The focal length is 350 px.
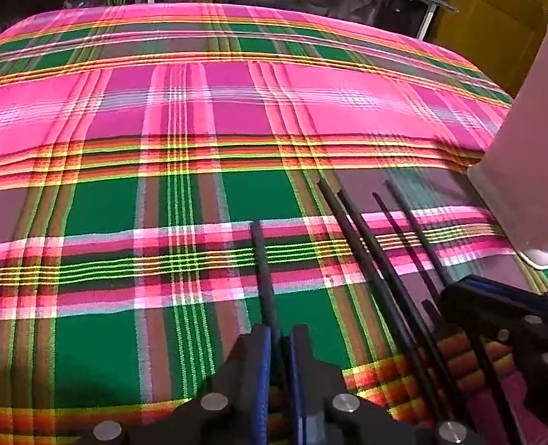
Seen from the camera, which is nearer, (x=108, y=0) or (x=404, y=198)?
(x=404, y=198)

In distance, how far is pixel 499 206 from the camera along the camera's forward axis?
0.21 metres

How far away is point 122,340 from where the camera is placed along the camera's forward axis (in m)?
0.12

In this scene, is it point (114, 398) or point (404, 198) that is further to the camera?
point (404, 198)

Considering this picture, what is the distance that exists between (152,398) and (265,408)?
0.05 metres

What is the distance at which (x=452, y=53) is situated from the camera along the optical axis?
0.53 m

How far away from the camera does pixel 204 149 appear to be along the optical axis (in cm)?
19.2

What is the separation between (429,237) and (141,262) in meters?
0.15

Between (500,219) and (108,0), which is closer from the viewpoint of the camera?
(500,219)

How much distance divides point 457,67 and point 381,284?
482 millimetres

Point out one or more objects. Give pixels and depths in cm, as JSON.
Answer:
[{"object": "single black chopstick", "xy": [263, 268], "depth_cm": 14.8}, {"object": "pink-and-green plaid cloth", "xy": [60, 189], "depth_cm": 15.5}]

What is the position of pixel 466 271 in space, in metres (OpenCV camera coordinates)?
(0.107, 0.026, 0.169)

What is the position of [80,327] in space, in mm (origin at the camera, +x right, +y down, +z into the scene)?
(-76, 40, 115)

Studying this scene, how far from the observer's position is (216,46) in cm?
29.4

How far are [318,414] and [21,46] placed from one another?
434mm

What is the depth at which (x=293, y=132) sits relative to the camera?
0.22 m

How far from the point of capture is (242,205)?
170mm

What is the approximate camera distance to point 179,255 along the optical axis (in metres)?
0.14
